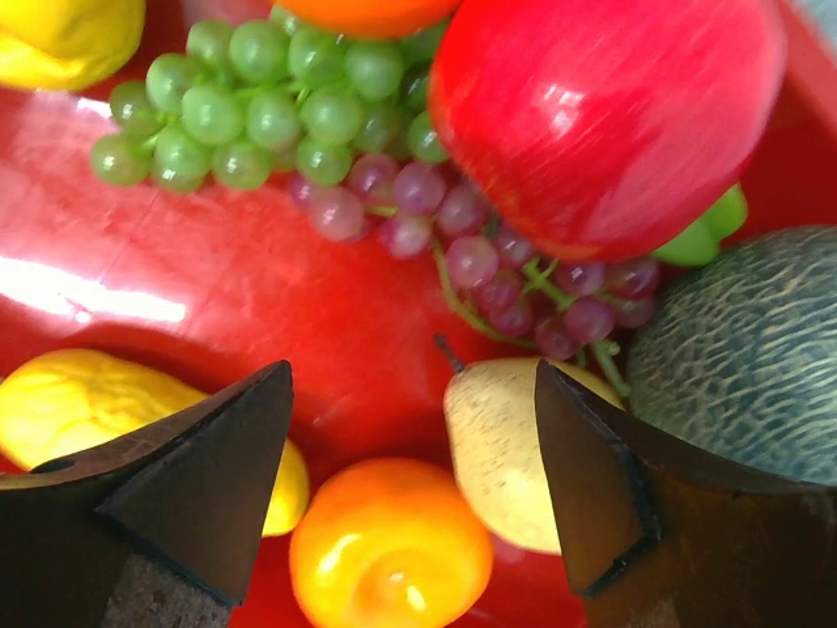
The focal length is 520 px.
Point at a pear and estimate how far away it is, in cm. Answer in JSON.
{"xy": [504, 452], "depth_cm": 18.9}
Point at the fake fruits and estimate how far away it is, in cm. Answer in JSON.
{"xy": [602, 118], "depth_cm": 10.4}
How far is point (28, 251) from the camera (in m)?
0.198
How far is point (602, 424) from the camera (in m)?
0.097
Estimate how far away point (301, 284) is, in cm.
21.9
